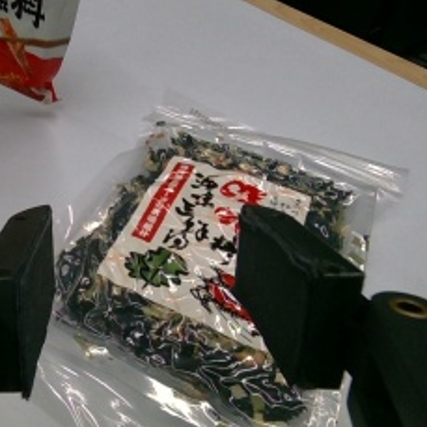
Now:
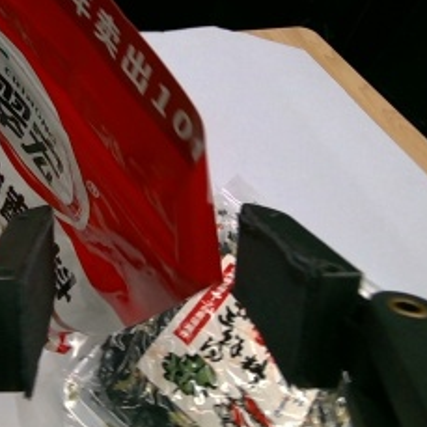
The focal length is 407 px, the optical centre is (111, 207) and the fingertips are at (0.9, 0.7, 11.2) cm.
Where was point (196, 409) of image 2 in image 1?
[171, 298]
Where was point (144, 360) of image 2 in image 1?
[104, 266]
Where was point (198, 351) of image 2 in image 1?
[161, 244]
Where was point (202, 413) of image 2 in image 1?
[178, 300]
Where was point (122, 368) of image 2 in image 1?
[81, 277]
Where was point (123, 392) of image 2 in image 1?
[88, 301]
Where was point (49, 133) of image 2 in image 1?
out of view
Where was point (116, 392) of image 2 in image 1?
[80, 303]
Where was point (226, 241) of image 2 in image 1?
[171, 147]
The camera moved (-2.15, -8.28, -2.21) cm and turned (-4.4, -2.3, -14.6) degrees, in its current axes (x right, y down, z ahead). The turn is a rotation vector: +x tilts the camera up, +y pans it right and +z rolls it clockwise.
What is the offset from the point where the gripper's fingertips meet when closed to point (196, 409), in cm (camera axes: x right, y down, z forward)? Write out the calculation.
In image 1: (171, 298)
Lens distortion: small
With the camera's turn undone = (171, 298) rotated by (4.4, 2.3, 14.6) degrees = (166, 280)
Shift in y = 280 - 409 = -129 px
Pixels from centre = 280 - 207 = 73 px
Depth = (focal length * move down - pixels from centre * move ahead) / shift = (407 * (-8.28) - 73 * (-2.21)) / (-129) = (-3369.96 - (-161.33)) / (-129) = -3208.63 / (-129) = 24.9 cm
Right of the camera ≈ 5.3 cm
Down from the camera ≈ 12.5 cm
Offset = (right, down, depth) - fingertips = (5.3, 12.5, 24.9) - (0.9, 0.7, 11.2) = (4.4, 11.8, 13.7) cm
Would the fingertips close on that exact spot? no
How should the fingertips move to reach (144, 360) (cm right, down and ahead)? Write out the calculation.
In image 1: (104, 266)
Lens distortion: small
With the camera's turn undone = (104, 266) rotated by (4.4, 2.3, 14.6) degrees = (110, 233)
Shift in y = 233 - 360 = -127 px
Pixels from centre = 233 - 207 = 26 px
Depth = (focal length * move down - pixels from centre * move ahead) / shift = (407 * (-8.28) - 26 * (-2.21)) / (-127) = (-3369.96 - (-57.46)) / (-127) = -3312.5 / (-127) = 26.1 cm
Right of the camera = (x - centre x) * depth / focal length = (144 - 111) * 26.1 / 407 = 2.1 cm
Down from the camera = (y - centre y) * depth / focal length = (360 - 207) * 26.1 / 407 = 9.8 cm
Offset = (right, down, depth) - fingertips = (2.1, 9.8, 26.1) - (0.9, 0.7, 11.2) = (1.2, 9.1, 14.9) cm
Would the fingertips close on that exact spot? no
